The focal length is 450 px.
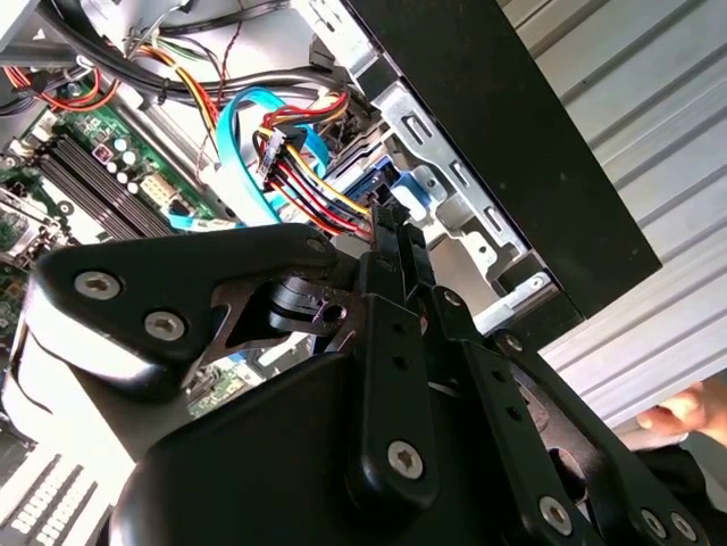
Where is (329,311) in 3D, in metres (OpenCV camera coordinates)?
(-0.008, 0.010, 0.113)

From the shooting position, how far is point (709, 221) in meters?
0.362

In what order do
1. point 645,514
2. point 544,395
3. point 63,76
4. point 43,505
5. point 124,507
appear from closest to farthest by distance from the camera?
1. point 124,507
2. point 645,514
3. point 544,395
4. point 63,76
5. point 43,505

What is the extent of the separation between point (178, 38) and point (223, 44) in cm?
2.9

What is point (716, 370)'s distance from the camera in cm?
42.2

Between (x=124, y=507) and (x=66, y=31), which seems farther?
(x=66, y=31)

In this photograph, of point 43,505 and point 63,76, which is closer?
point 63,76

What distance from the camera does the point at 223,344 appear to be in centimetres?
10.3

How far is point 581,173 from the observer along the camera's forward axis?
6.43 inches

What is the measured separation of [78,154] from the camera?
0.313m

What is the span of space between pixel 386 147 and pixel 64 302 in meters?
0.156

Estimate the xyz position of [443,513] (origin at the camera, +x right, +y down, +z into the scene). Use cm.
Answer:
(1.2, 3.7, 6.7)

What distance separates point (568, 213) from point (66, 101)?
0.308 meters

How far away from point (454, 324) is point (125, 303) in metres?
0.077

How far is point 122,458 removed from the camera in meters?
0.065

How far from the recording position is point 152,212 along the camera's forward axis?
1.092 feet

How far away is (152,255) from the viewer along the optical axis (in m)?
0.083

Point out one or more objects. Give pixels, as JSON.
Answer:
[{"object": "blue data cable", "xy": [227, 151]}]
